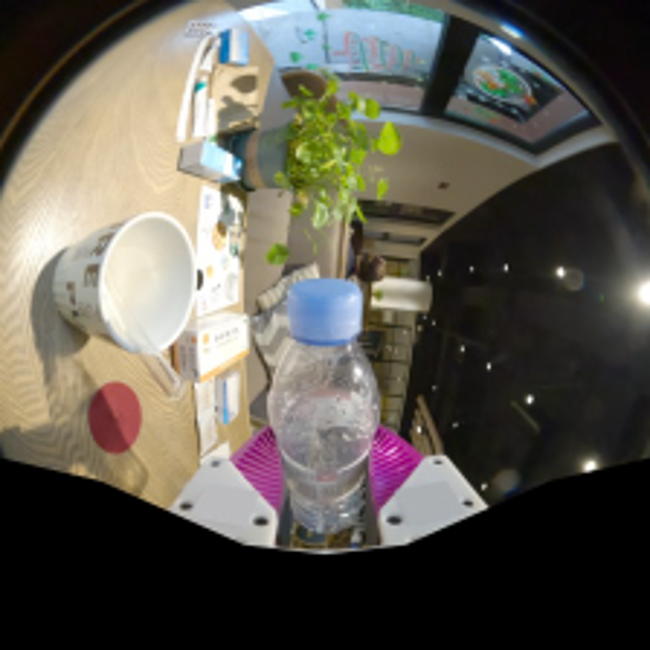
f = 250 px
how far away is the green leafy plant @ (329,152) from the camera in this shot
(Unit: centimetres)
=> 33.3 cm
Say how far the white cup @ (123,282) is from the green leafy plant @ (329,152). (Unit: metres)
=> 0.347 m
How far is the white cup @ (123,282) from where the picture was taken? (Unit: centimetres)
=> 13.0 cm
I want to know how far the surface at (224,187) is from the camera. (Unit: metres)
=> 0.376 m
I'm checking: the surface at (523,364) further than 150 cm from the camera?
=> yes
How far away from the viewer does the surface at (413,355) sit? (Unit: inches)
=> 225.0 in
